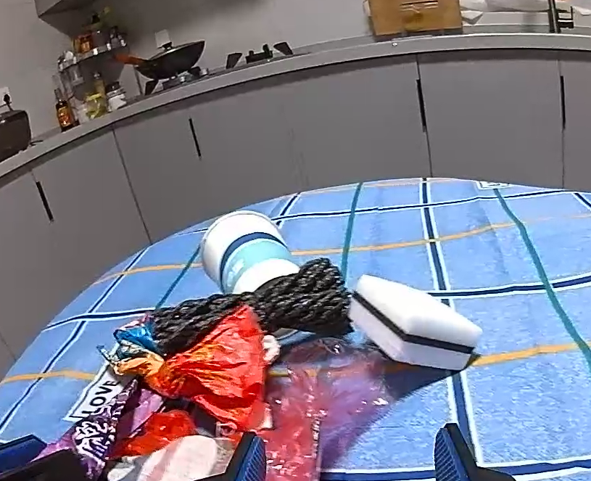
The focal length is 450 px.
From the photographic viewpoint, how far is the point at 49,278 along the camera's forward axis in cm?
146.7

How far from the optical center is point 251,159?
1.61 m

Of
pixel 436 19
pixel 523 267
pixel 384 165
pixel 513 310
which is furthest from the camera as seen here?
pixel 436 19

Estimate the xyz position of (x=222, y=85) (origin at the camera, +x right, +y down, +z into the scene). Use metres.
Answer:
(-0.258, -0.548, 1.496)

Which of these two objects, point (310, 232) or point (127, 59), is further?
point (127, 59)

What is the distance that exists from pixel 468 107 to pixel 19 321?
1.61 meters

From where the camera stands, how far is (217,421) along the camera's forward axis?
18.8cm

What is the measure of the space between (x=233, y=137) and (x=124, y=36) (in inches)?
47.52

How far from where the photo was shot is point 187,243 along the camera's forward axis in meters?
0.49

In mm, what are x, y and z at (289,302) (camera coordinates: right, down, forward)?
(-3, 36, 259)

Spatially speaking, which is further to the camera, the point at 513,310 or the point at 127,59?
the point at 127,59

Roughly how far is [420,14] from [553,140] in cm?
75.7

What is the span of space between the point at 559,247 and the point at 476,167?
1.09 metres

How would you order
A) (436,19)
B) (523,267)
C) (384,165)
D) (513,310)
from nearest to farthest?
(513,310) → (523,267) → (384,165) → (436,19)

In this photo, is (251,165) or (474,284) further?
(251,165)

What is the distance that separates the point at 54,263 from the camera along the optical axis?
149.4 cm

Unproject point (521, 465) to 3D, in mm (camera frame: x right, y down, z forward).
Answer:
(99, 96, 160)

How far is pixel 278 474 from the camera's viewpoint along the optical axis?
14.2 centimetres

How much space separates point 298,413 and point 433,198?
344 millimetres

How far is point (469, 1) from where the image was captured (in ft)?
5.08

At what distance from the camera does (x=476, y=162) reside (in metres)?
1.31

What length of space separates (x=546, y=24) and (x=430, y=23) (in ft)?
1.58

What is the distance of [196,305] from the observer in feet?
0.84
